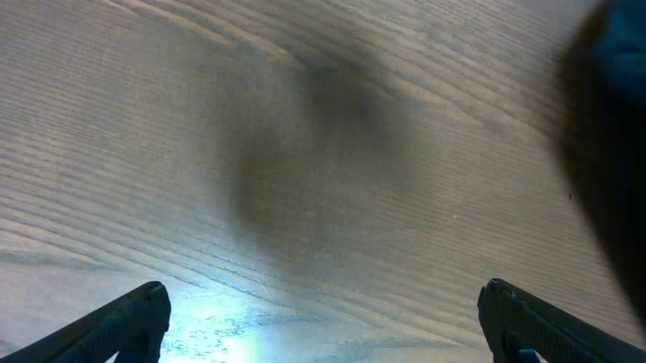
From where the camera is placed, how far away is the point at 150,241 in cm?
22.5

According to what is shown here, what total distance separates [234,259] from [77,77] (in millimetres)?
173

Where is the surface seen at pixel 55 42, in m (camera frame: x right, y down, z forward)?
(-0.193, -0.100, 0.233)

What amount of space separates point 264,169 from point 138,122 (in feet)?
0.32

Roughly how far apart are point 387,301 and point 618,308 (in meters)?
0.21

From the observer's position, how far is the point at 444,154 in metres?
0.28

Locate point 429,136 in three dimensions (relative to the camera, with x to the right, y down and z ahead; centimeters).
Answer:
(8.8, -3.9, 27.6)

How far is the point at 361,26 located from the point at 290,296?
227 millimetres

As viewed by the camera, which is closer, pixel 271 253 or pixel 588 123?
pixel 271 253

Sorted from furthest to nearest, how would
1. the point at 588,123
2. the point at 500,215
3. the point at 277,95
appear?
the point at 588,123 > the point at 500,215 > the point at 277,95

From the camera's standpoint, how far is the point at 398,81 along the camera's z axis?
0.911 ft

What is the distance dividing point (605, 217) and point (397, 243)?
0.20 metres

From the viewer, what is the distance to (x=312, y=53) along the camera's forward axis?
0.877ft

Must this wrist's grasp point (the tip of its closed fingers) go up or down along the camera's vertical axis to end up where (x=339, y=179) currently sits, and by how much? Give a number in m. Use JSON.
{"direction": "up", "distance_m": 0.036}

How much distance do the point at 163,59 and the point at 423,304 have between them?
0.895 ft

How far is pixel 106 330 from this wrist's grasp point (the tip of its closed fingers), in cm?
5.3

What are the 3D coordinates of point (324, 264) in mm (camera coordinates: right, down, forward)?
(0, 61, 245)

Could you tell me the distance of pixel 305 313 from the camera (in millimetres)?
237

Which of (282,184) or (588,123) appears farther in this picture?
(588,123)

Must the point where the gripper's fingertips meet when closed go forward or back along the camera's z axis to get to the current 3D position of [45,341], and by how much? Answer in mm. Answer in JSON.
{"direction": "back", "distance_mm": 35}

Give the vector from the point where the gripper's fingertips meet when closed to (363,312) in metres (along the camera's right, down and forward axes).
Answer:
(0.030, 0.064, 0.150)

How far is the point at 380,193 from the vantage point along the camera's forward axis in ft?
0.85

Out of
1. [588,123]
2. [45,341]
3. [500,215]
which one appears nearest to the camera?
[45,341]

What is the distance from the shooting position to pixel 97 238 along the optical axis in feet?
0.72

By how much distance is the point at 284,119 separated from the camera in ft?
0.84

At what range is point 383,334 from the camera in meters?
0.24
